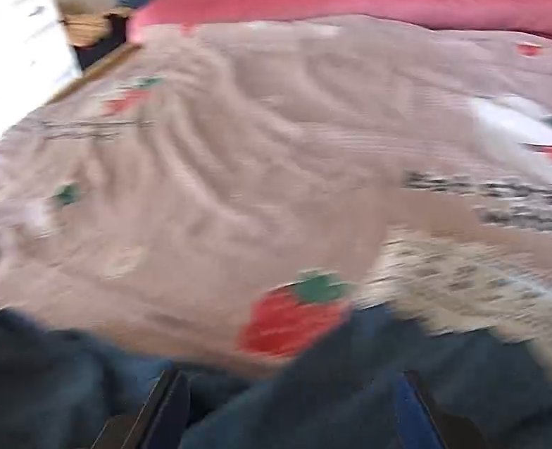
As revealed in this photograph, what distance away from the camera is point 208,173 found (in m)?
0.390

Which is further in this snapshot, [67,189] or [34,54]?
[34,54]

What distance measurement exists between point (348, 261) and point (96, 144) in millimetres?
381

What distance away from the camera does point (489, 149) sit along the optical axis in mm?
328

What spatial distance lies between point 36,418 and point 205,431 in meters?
0.116

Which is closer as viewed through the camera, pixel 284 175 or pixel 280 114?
pixel 284 175

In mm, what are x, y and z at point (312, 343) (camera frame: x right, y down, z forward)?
(17, 55, 195)

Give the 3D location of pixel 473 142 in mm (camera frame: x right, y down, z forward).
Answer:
(168, -73, 339)

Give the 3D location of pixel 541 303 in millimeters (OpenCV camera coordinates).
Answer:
(151, 42, 210)

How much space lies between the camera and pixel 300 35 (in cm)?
62.1

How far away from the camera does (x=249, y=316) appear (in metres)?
0.260

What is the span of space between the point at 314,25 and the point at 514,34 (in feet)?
0.995

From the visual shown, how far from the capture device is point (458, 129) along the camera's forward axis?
1.176ft

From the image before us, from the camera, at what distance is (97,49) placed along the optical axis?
1.620 meters

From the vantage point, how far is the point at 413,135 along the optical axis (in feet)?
1.201

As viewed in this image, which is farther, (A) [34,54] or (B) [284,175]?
(A) [34,54]

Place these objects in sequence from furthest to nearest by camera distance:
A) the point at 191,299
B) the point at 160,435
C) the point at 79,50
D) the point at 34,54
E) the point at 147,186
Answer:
the point at 79,50
the point at 34,54
the point at 147,186
the point at 191,299
the point at 160,435

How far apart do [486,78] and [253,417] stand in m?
0.425

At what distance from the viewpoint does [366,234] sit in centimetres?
28.8

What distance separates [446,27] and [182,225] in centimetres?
49.6

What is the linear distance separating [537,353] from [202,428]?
156mm

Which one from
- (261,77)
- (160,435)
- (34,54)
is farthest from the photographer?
(34,54)

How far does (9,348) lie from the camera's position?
239 millimetres
